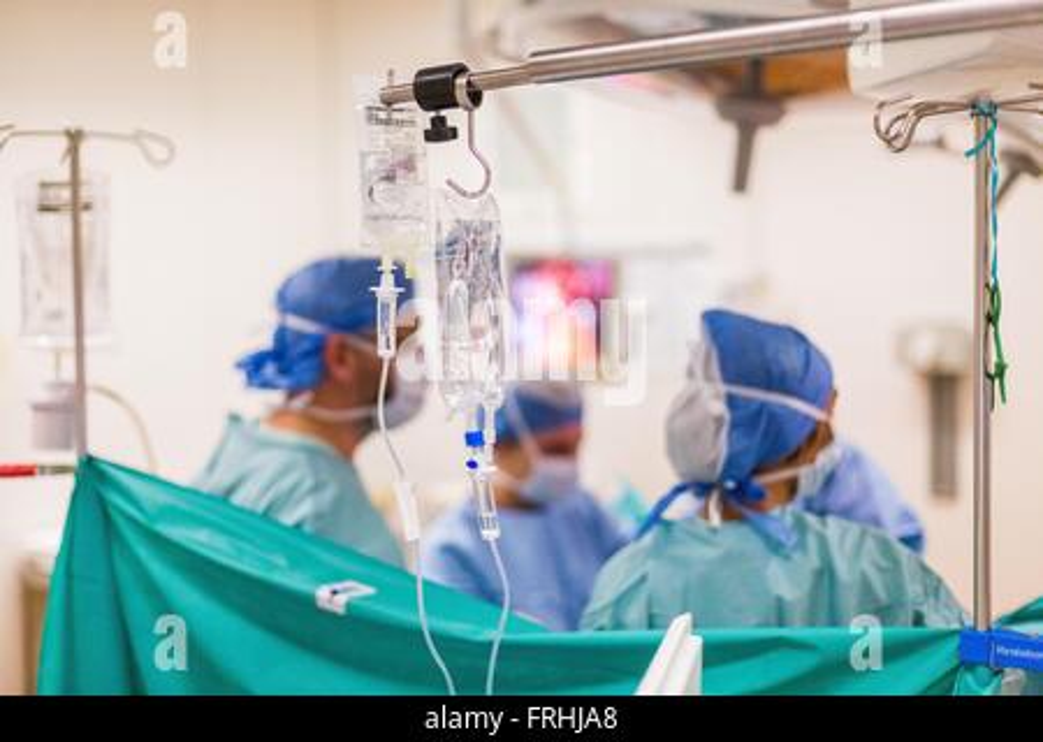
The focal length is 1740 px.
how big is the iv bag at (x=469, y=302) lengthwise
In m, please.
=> 0.24 metres
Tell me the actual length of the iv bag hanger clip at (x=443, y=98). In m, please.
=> 0.15 metres
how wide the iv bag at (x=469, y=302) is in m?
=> 0.07 metres
